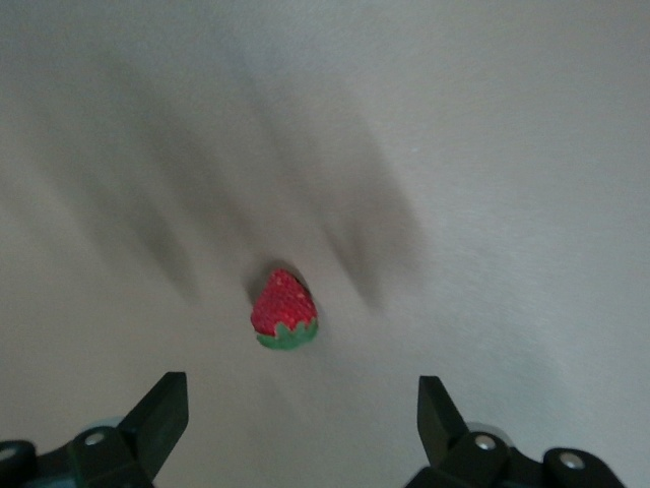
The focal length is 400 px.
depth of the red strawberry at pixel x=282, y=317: 188 mm
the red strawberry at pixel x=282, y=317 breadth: 31 mm
